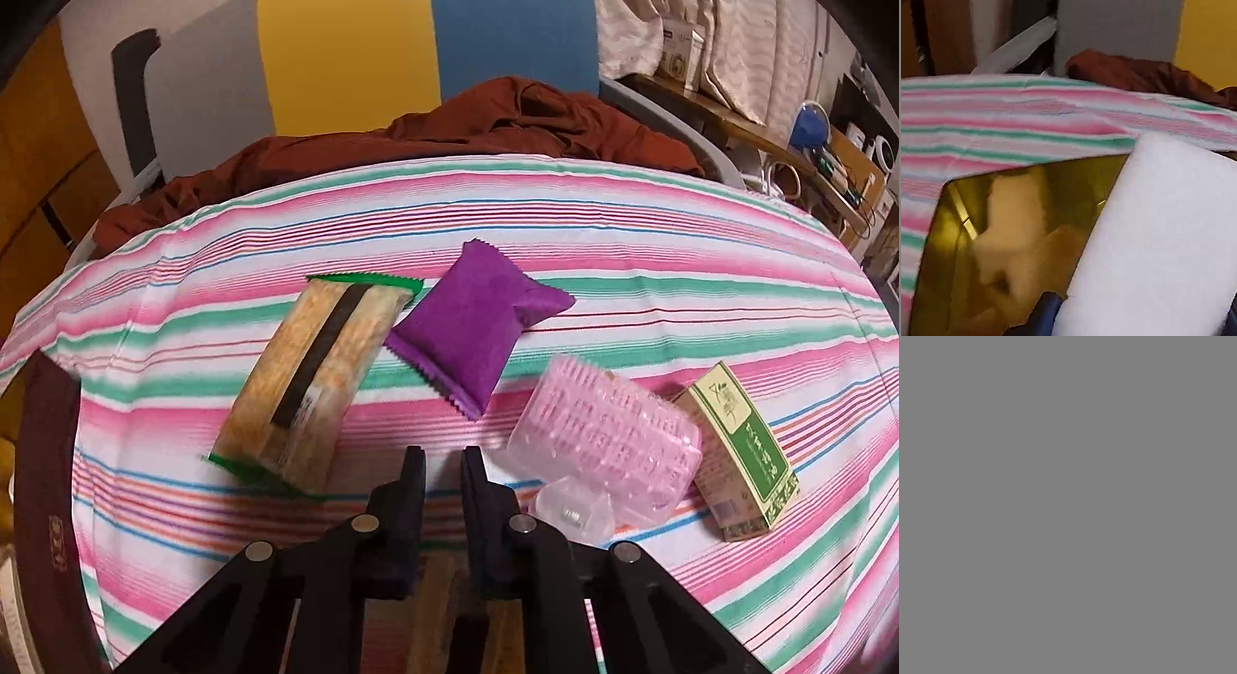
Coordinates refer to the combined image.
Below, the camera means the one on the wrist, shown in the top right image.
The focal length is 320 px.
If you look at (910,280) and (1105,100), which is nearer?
(910,280)

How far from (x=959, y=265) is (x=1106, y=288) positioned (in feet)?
0.651

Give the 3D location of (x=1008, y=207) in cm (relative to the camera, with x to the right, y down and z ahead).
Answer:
(-4.7, 2.9, 23.7)

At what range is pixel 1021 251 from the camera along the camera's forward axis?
21.0 centimetres

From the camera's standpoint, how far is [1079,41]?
96.0cm

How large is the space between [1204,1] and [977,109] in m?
0.721

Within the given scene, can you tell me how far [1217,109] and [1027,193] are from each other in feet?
1.087

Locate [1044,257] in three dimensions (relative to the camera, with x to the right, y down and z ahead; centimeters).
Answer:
(-1.6, 5.3, 18.6)

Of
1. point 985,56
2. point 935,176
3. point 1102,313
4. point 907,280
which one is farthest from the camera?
point 985,56

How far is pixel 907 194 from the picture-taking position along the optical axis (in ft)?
1.125

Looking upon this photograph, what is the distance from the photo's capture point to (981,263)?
0.218 metres

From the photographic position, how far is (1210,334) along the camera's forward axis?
0.085 metres

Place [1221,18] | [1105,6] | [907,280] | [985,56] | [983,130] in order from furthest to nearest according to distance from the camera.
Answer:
[985,56] > [1105,6] > [1221,18] > [983,130] > [907,280]

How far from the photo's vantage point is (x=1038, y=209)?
0.243m

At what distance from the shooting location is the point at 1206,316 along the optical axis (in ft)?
0.290

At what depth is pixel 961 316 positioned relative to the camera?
0.726 ft

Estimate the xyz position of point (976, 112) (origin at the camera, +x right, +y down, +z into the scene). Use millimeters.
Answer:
(-143, -86, 467)

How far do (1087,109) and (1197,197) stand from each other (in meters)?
0.344

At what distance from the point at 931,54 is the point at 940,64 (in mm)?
70

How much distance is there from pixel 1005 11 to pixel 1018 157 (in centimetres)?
114.9

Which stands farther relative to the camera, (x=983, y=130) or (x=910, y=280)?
(x=983, y=130)

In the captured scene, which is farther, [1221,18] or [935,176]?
[1221,18]

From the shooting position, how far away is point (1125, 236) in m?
0.106
